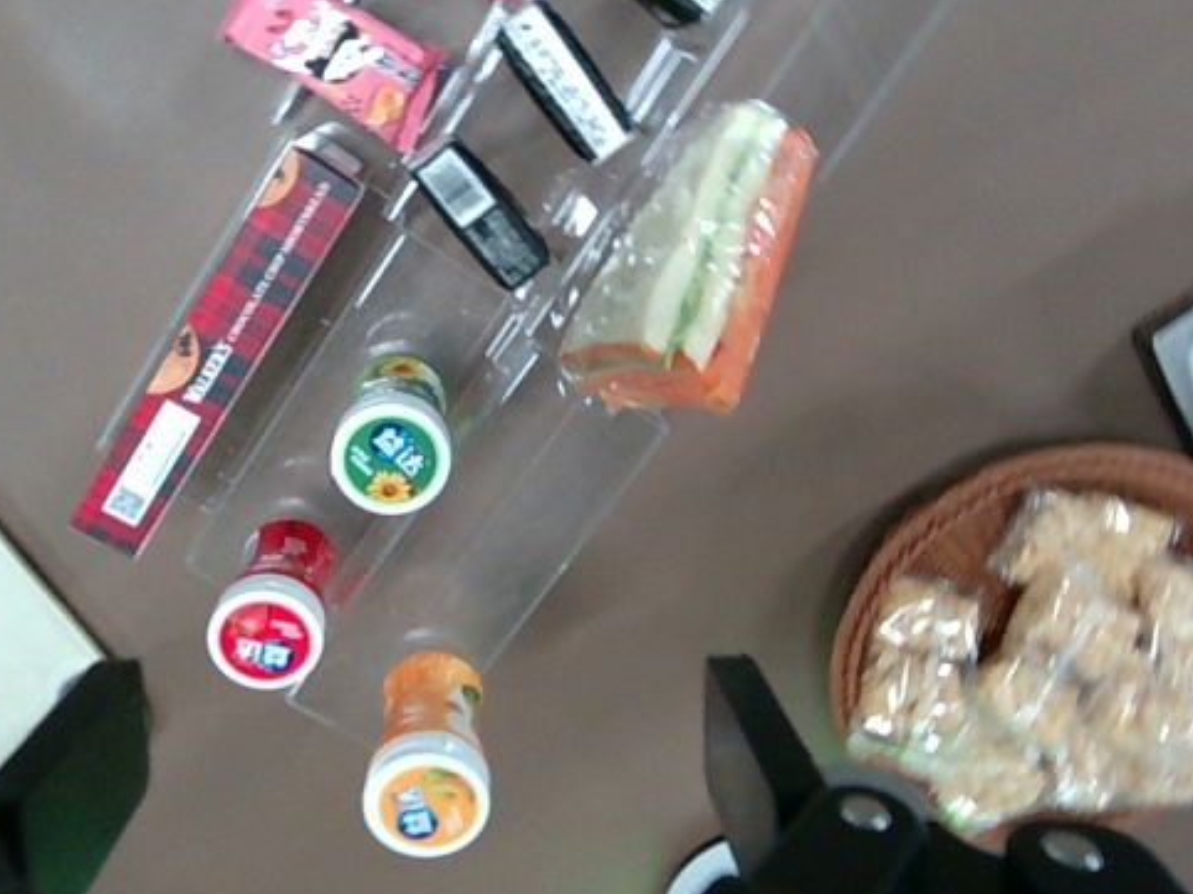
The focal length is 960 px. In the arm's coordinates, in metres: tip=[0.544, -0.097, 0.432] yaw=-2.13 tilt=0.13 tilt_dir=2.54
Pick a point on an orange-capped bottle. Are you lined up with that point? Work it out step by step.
Orange-capped bottle: at (426, 796)
Going straight down, the gripper lands at: (482, 242)
Gap right in the image: about -0.026 m
Gap up in the image: about -0.202 m
Image right, in the arm's axes = (cos(yaw), sin(yaw)) = (cos(-2.13), sin(-2.13)) = (-0.531, -0.848)
Image up, in the arm's axes = (-sin(yaw), cos(yaw)) = (0.848, -0.531)
Move = gap right * image right + gap up * image up = -0.026 * (-0.531, -0.848) + (-0.202) * (0.848, -0.531) = (-0.157, 0.129) m
Goal = tip + move = (0.544, -0.097) + (-0.157, 0.129) = (0.387, 0.032) m
Length of the move = sqrt((-0.157)^2 + 0.129^2) = 0.203 m
Lined up (within 0.02 m)? 0.203 >= 0.02, so no
